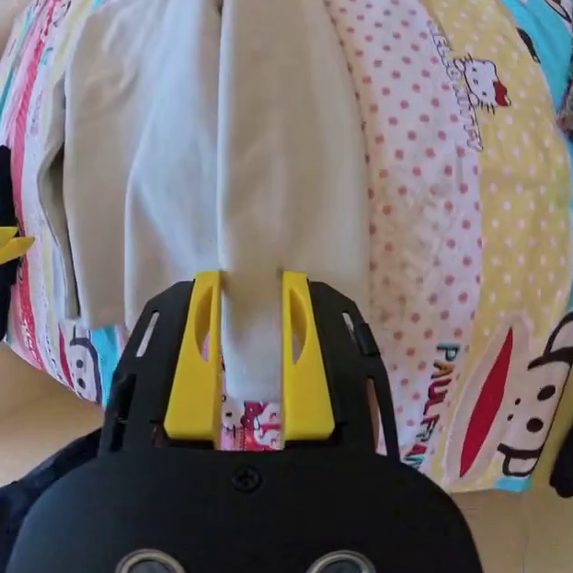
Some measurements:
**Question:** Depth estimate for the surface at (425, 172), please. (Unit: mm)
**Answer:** 173

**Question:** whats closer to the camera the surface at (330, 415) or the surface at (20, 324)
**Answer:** surface at (330, 415)

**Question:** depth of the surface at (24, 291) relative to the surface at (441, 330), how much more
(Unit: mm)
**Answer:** 195

